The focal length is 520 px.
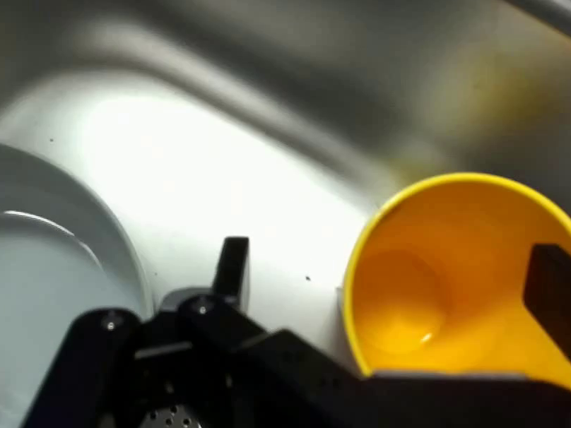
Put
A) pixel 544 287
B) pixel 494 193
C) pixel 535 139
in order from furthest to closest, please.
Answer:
pixel 535 139, pixel 494 193, pixel 544 287

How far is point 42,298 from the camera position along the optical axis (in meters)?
0.27

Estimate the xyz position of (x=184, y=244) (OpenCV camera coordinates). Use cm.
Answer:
(-5.6, 1.7, 28.6)

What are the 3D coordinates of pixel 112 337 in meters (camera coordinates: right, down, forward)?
(-0.034, 0.024, 0.103)

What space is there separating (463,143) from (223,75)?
0.456ft

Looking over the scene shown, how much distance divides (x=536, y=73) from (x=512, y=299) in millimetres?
98

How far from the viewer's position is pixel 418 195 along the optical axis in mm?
206

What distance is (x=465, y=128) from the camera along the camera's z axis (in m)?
0.26

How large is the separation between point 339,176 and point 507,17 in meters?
0.13

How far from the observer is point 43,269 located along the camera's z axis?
0.906 ft

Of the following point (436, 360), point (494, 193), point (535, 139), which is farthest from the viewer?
point (436, 360)

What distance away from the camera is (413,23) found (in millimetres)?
215

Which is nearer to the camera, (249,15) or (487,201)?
(487,201)

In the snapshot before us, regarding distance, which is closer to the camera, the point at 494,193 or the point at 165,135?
the point at 494,193

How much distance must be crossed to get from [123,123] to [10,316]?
12.0 centimetres

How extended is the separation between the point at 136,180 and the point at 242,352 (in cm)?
21.6

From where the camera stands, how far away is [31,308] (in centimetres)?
27.3

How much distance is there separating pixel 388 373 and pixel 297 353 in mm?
19

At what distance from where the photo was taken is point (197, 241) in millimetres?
287

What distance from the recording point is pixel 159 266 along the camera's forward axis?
283 mm

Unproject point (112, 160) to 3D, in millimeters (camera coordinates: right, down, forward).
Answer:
(-97, -30, 291)

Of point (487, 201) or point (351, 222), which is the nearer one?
point (487, 201)

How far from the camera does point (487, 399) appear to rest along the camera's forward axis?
91mm
